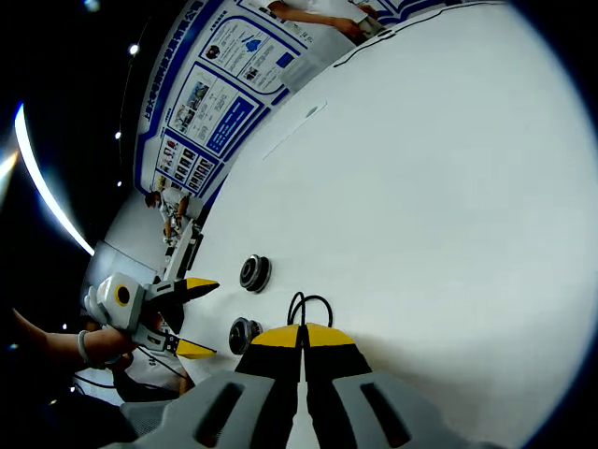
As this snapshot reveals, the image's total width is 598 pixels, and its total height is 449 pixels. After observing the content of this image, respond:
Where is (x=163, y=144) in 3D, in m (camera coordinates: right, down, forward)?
(-2.158, -1.358, 2.305)

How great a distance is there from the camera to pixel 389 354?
0.286 ft

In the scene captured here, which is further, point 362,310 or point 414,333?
point 362,310

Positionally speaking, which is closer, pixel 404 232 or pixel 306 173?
pixel 404 232

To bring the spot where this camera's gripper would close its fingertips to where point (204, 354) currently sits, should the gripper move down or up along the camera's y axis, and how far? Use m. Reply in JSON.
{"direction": "down", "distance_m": 0.076}

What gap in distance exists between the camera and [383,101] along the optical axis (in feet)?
0.685

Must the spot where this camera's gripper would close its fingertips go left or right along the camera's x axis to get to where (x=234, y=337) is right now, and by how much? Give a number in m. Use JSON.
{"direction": "left", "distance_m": 0.073}

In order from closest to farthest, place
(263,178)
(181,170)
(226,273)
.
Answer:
1. (226,273)
2. (263,178)
3. (181,170)

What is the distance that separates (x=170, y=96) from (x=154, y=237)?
9.440 ft

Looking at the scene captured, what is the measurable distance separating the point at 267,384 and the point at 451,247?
0.111 metres

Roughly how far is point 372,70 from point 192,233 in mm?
2274

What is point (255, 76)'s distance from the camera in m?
1.580

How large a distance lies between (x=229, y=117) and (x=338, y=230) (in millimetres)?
2496

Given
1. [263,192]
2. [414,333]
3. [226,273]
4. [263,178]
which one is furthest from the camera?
[263,178]

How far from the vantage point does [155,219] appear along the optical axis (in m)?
3.427

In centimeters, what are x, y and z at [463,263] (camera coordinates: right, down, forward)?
(8.6, 1.7, 7.9)

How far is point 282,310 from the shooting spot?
17.2cm

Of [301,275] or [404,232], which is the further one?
[301,275]

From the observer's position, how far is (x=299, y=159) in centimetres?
31.4

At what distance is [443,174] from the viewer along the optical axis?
10.9 centimetres

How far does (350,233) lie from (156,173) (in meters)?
3.989

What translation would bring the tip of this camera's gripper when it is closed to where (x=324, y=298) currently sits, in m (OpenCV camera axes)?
(0.012, -0.012, 0.015)

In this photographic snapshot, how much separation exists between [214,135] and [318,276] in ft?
8.968

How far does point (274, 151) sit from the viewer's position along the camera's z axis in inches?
19.10

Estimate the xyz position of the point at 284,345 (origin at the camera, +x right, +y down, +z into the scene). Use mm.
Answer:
(-8, 51, 79)

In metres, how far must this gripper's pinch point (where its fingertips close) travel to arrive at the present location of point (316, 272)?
0.048

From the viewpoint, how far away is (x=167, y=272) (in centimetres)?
186.7
